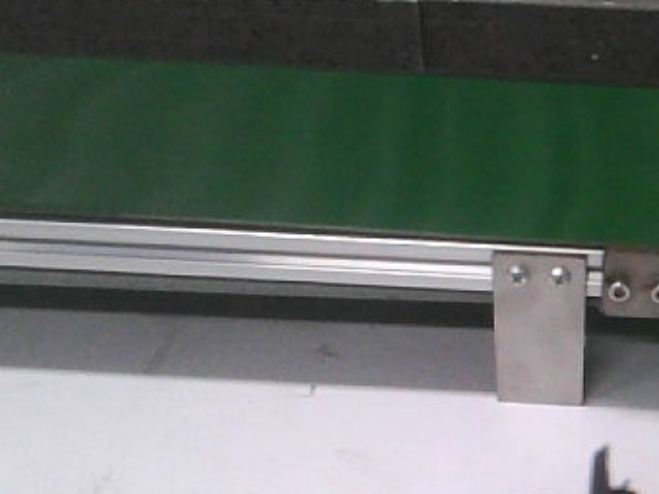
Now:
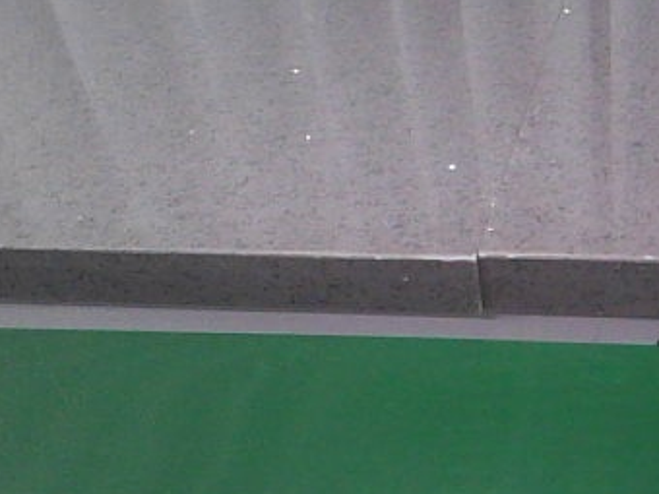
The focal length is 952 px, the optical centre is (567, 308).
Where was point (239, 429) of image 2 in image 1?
[136, 130]
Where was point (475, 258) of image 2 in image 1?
[416, 0]
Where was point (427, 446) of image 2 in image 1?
[352, 149]
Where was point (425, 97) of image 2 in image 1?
out of view
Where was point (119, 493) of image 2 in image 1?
out of view
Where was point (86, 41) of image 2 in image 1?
out of view
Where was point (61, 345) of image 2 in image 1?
out of view
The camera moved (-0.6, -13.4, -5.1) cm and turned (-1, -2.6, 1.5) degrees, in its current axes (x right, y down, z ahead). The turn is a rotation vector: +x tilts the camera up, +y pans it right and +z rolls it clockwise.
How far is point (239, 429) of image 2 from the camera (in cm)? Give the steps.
In image 1: (136, 130)
Lens distortion: small
Corrected for the turn = (136, 130) rotated by (1, 2.6, -1.5) degrees = (181, 127)
Shift in y = 127 - 429 = -302 px
Pixels from centre = 127 - 308 = -181 px
Depth = (focal length · move down - pixels from centre · move ahead) / shift = (952 · (-13.4) - (-181) · (-5.1)) / (-302) = (-12756.8 - 923.1) / (-302) = -13679.9 / (-302) = 45.3 cm
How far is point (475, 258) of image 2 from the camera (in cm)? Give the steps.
In image 1: (416, 0)
Lens distortion: small
Corrected for the turn = (416, 0) rotated by (1, 2.6, -1.5) degrees = (451, -13)
Shift in y = -13 - 258 = -271 px
Pixels from centre = -13 - 308 = -321 px
Depth = (focal length · move down - pixels from centre · move ahead) / shift = (952 · (-13.4) - (-321) · (-5.1)) / (-271) = (-12756.8 - 1637.1) / (-271) = -14393.9 / (-271) = 53.1 cm
